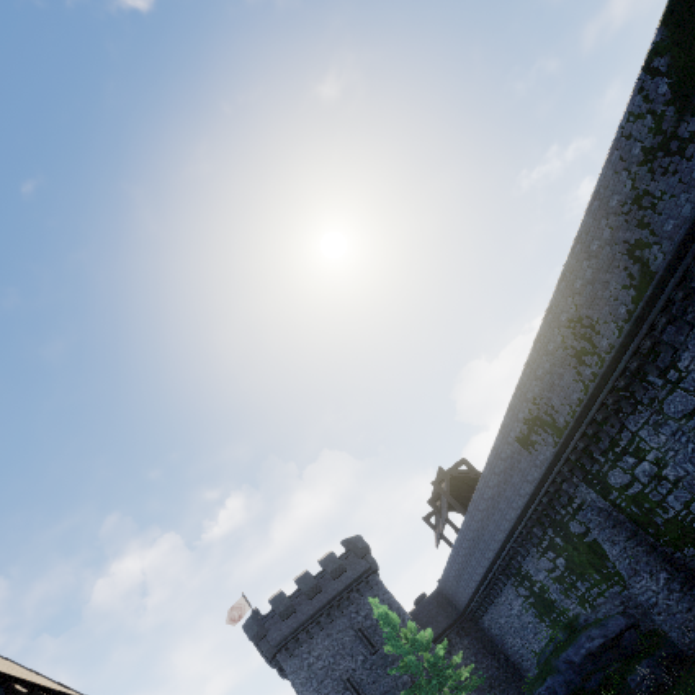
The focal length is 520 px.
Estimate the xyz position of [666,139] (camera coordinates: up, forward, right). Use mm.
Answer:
(4822, 13695, 7306)

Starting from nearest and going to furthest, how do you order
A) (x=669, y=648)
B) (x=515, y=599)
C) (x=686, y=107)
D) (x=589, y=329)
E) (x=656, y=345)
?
1. (x=686, y=107)
2. (x=656, y=345)
3. (x=589, y=329)
4. (x=669, y=648)
5. (x=515, y=599)

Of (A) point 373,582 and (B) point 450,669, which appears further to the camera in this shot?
(A) point 373,582

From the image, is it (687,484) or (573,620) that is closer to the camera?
(687,484)

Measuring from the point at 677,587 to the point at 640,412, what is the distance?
23.8ft

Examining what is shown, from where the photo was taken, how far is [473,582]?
37.1 meters

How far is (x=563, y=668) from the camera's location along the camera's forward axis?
23.4m

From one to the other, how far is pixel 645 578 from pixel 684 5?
18999 mm

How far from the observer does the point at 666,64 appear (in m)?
12.9

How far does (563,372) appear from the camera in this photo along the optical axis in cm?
2015

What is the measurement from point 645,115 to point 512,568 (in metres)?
26.3

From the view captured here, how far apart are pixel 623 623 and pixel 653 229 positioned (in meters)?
16.8

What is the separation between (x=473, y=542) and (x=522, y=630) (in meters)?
7.97

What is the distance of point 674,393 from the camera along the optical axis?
699 inches

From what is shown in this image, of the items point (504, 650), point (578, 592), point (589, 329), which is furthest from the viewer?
point (504, 650)

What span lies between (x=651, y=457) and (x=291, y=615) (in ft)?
98.8

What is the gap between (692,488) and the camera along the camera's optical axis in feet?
62.7

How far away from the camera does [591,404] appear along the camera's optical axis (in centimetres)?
2006

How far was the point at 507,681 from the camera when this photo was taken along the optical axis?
4030 cm

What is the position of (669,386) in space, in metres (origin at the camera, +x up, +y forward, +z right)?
(-1.31, 17.75, 9.74)

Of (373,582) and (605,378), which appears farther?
(373,582)

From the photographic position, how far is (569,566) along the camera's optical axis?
2747cm

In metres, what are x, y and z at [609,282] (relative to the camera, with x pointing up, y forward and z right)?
(1.86, 16.83, 7.53)
